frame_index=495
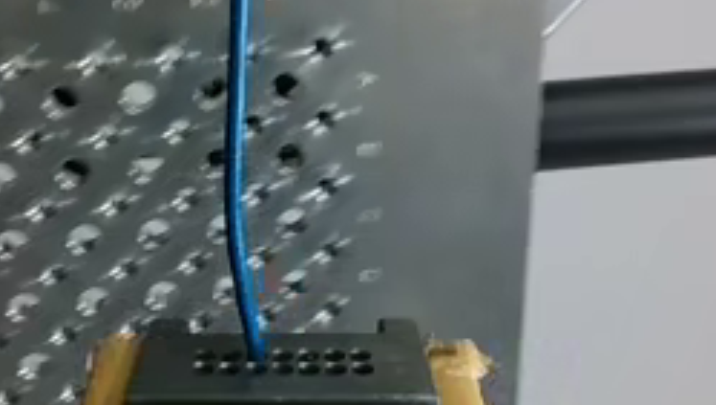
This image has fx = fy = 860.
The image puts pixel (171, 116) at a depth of 231 mm.
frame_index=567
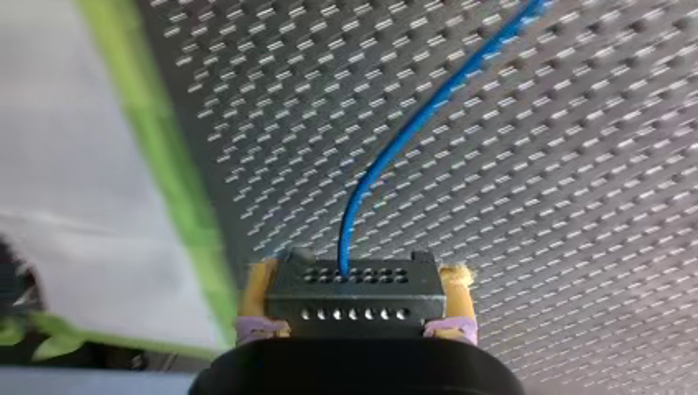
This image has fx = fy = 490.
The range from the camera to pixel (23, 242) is 568 mm.
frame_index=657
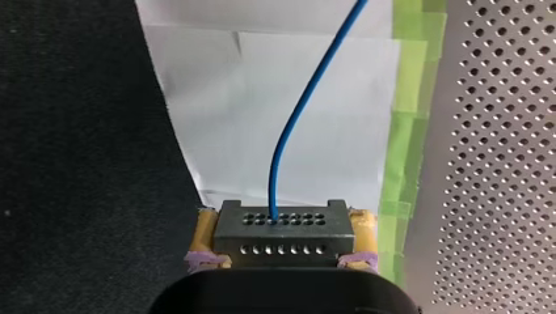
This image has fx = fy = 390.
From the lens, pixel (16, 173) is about 389 mm away.
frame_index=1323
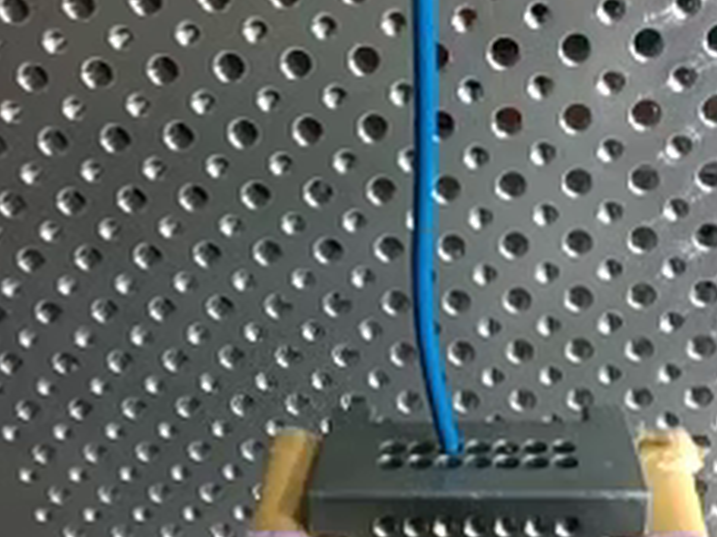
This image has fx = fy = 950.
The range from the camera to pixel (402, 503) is 110 mm.
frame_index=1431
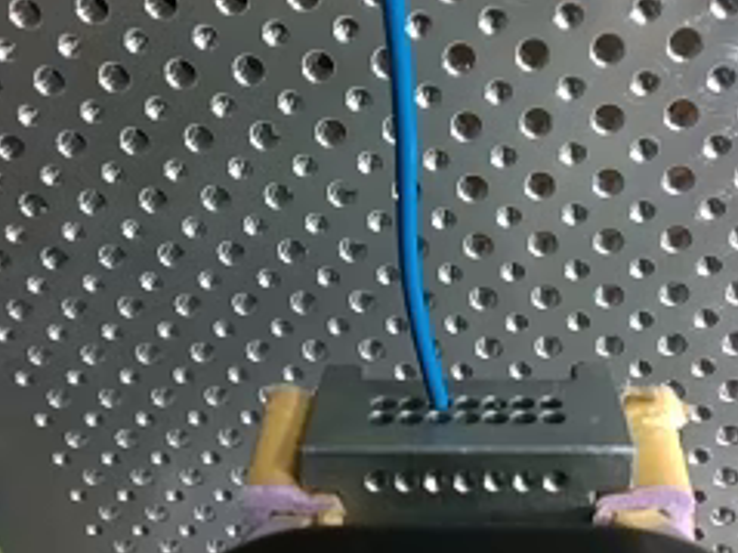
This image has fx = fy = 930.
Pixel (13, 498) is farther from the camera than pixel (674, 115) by 135 mm.
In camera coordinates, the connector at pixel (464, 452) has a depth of 109 mm.
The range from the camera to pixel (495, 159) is 271 mm.
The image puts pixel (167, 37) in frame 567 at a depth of 324 mm.
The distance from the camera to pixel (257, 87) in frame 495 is 234 mm.
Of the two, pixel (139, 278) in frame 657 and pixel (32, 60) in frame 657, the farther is pixel (139, 278) in frame 657.
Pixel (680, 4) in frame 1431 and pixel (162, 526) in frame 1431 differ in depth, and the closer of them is pixel (680, 4) in frame 1431.
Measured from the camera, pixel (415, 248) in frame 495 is 261 mm away.
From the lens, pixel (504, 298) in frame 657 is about 550 mm away.
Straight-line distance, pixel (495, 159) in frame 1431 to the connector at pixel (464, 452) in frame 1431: 173 mm.
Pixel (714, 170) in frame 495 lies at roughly 307 mm from the camera.
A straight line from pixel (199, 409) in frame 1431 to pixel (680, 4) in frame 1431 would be 216 mm long.
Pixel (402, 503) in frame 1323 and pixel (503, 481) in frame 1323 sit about 12 mm from each other.
